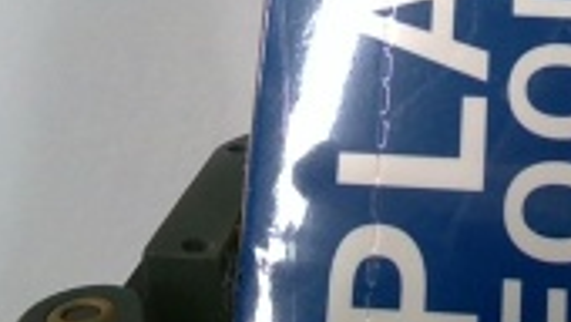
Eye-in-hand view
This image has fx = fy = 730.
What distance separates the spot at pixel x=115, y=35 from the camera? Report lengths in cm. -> 19.9 cm
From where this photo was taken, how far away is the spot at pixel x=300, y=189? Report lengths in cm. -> 7.8 cm
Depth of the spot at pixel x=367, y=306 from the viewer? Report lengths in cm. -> 7.3 cm
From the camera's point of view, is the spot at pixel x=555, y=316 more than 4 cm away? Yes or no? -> yes
